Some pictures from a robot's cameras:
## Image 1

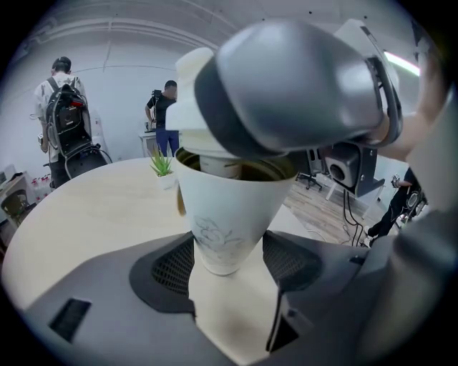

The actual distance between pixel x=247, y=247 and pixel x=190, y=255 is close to 0.050 meters.
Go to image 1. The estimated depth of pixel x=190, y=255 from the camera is 0.079 meters.
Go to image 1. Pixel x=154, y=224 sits 0.188 meters from the camera.
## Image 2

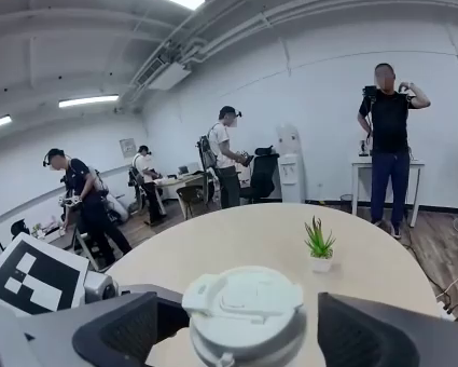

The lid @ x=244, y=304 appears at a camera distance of 0.088 meters.
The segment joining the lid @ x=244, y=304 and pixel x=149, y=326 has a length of 0.060 meters.
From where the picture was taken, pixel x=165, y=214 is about 3.521 meters away.
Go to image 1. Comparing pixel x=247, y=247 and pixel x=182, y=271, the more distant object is pixel x=247, y=247.
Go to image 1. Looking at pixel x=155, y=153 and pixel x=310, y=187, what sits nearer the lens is pixel x=155, y=153.
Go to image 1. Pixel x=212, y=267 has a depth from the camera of 0.113 meters.
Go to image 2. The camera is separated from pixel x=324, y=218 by 0.541 meters.
